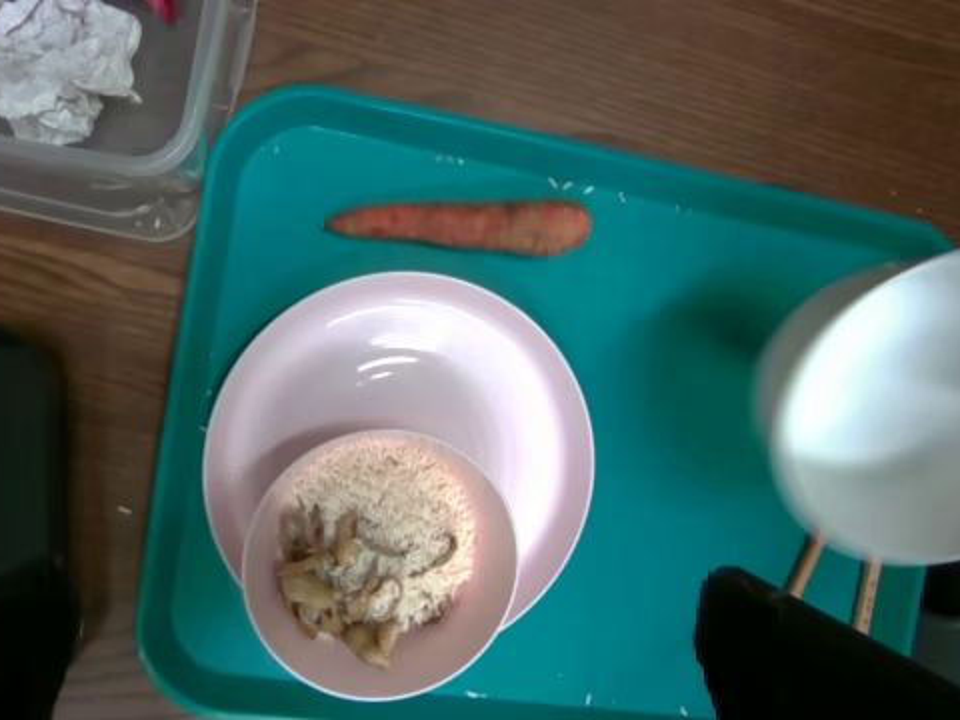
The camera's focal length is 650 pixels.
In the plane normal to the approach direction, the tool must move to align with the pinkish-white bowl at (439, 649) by 2 cm right and 18 cm down.
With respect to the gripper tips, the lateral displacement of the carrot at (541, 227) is 7 cm right.
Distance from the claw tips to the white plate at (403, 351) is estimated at 23 cm.
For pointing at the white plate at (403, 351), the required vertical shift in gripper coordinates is down.
